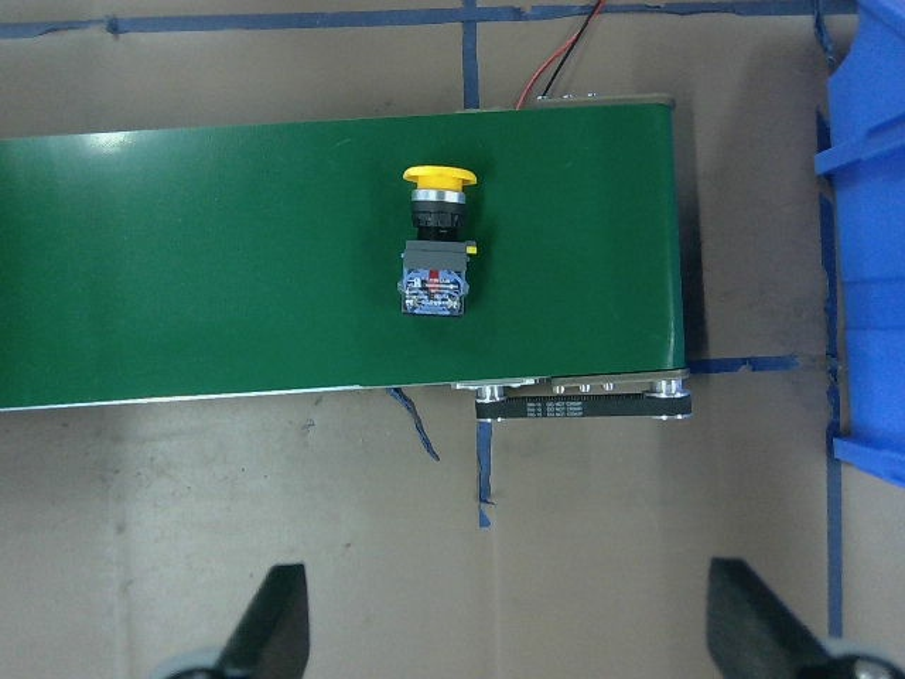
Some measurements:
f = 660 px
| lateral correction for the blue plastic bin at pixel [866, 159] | right |
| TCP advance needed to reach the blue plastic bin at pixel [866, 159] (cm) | 24.3 |
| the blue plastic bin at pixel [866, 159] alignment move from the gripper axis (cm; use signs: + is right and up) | 22.9, 13.8 |
